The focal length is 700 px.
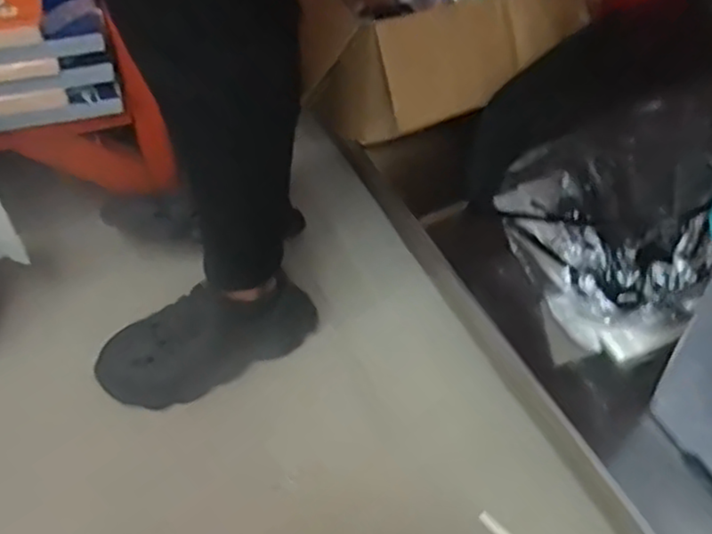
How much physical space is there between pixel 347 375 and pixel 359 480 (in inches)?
5.14

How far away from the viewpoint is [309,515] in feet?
2.728

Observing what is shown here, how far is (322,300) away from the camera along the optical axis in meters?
0.928

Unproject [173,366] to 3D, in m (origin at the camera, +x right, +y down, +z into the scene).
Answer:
(-0.215, 0.118, 0.821)

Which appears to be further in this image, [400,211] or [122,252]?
[400,211]

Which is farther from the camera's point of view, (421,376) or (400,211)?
(400,211)

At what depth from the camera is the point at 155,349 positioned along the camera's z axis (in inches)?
32.09

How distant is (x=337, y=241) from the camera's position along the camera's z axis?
1.003 m

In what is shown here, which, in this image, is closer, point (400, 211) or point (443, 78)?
point (443, 78)

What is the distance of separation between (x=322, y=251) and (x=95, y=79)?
1.179 ft

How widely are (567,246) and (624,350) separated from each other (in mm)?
130

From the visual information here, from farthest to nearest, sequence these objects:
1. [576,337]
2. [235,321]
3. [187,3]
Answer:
1. [235,321]
2. [576,337]
3. [187,3]

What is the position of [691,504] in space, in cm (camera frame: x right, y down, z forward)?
(33.6, 23.8, 69.0)

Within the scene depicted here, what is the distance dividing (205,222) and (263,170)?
0.358 feet

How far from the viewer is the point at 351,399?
879 mm

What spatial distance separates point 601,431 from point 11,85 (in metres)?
0.786

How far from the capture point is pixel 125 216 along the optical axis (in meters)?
0.888

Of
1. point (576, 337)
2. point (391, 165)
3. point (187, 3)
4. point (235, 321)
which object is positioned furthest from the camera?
point (391, 165)

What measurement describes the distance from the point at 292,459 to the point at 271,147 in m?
0.378

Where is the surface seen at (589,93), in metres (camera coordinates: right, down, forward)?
(0.274, -0.202, 0.837)

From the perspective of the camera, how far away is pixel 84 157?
913mm

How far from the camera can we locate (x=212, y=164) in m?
0.833

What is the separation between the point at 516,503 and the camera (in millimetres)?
796
